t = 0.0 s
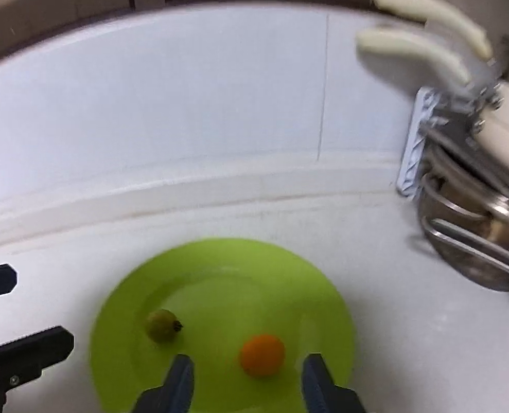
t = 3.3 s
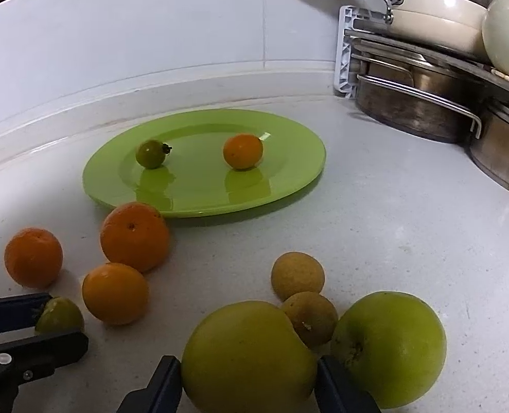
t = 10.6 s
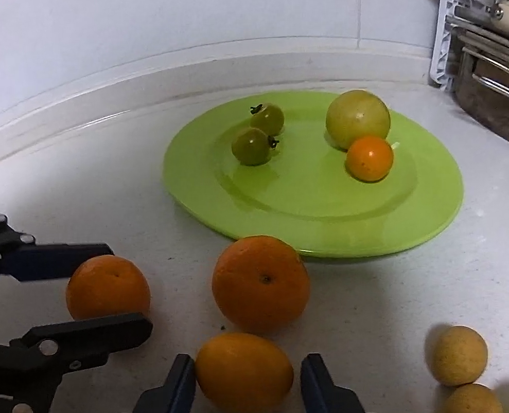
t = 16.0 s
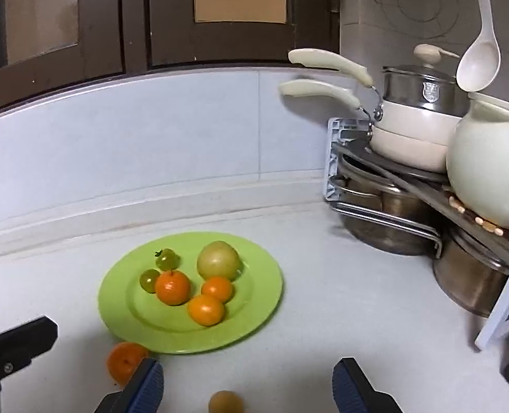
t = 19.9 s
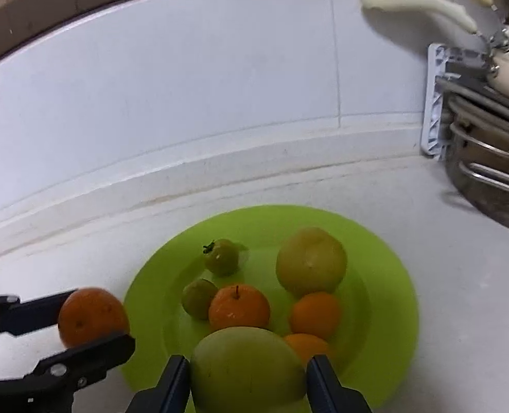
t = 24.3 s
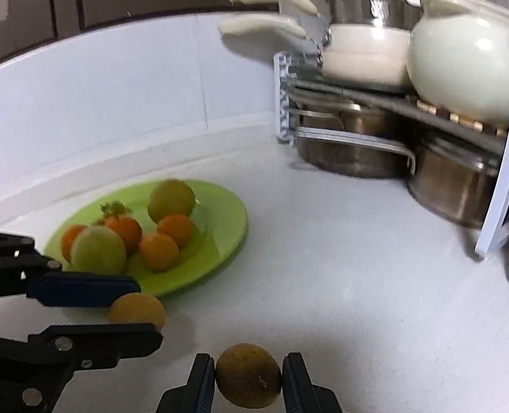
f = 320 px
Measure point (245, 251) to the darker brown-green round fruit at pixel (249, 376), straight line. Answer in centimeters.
19.2 cm
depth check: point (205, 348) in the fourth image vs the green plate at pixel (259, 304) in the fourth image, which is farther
The green plate at pixel (259, 304) in the fourth image
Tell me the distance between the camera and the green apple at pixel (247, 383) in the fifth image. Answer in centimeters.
8.7 cm
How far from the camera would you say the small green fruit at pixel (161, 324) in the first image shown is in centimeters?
23.2 cm
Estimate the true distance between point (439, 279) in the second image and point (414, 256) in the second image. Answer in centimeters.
2.4 cm
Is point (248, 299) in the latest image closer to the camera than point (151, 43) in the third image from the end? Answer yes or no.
Yes
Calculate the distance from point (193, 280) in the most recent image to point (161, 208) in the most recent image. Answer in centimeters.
10.3 cm
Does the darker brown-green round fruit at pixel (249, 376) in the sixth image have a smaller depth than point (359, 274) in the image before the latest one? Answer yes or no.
Yes
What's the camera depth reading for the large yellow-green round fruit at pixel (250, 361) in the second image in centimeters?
8.9 cm
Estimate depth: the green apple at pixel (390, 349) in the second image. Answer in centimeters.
9.5 cm
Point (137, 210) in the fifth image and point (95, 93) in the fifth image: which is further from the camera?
Point (137, 210) in the fifth image
